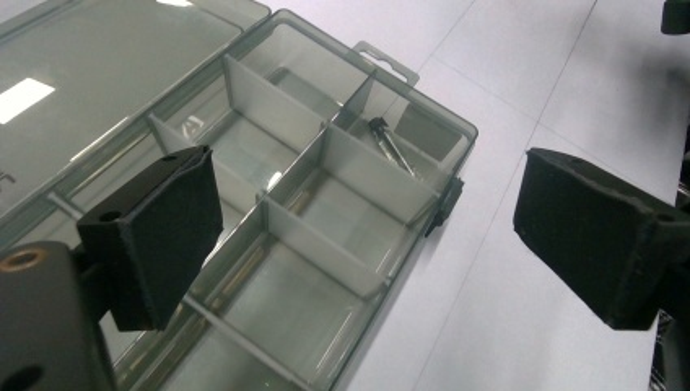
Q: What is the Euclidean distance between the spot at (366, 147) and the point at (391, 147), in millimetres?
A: 53mm
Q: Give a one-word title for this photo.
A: Organizer
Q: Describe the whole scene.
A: An open, see-through plastic box divided into compartments lies on a pale surface marked with thin lines. Most of its compartments look empty, but one near the top corner holds a small, slim object with a dark end. Two black gripper fingers reach in from the left and right sides of the view.
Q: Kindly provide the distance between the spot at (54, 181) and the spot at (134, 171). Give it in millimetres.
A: 48mm
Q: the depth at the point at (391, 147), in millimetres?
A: 216mm
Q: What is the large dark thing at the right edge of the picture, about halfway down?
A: It is one of the gripper's black fingers, with a flat, angular pad.
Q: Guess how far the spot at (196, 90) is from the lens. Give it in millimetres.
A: 175mm
